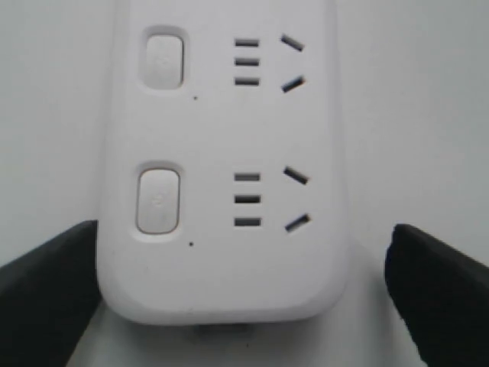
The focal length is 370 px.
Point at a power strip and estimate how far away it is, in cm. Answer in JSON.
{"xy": [223, 229], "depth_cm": 9.3}
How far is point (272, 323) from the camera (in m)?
0.123
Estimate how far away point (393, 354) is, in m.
0.125
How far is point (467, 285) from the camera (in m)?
0.084
